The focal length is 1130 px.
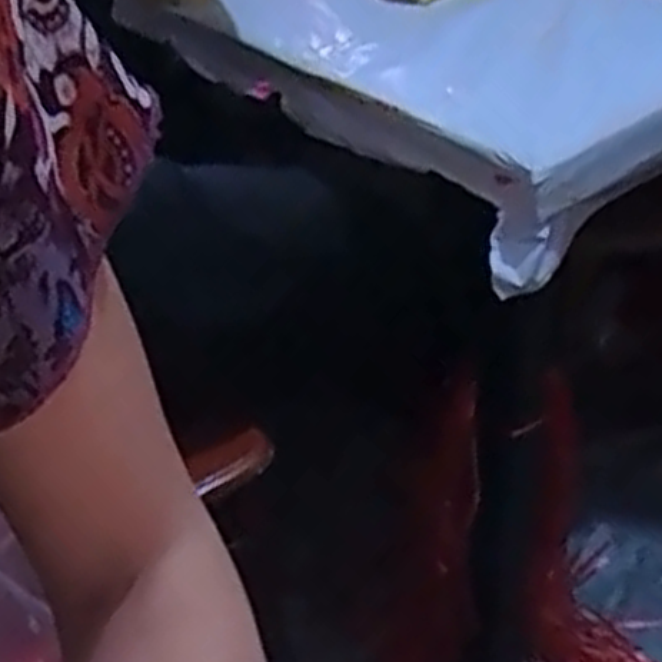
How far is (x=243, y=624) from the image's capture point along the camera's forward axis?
15.82 inches

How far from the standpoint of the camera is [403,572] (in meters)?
1.407

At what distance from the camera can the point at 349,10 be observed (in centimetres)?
134.3

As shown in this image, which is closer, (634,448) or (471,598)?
(471,598)

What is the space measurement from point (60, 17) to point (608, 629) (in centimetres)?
144.7

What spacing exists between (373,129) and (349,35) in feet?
0.812

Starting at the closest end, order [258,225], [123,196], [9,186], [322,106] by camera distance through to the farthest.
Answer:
1. [9,186]
2. [123,196]
3. [322,106]
4. [258,225]

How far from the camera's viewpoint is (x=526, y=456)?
48.95 inches

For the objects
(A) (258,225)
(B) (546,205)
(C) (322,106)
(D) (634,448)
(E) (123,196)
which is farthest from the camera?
(D) (634,448)

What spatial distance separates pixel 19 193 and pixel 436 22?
109.1cm

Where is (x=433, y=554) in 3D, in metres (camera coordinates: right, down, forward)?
(0.122, 0.263, 1.367)

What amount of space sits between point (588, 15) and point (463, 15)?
0.143 metres

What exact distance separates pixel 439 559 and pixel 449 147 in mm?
534

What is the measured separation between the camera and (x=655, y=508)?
72.72 inches

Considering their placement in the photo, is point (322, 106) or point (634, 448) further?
point (634, 448)

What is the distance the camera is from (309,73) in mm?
1188

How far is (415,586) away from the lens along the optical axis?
1.403 m

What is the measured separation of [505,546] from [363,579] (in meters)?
0.225

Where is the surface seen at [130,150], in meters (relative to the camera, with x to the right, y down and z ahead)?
(-0.055, -0.050, 0.309)

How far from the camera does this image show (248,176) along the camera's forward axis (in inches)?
50.50

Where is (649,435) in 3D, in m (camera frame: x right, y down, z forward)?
(0.518, 0.168, 1.866)

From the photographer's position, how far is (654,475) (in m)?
1.854

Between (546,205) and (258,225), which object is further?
(258,225)
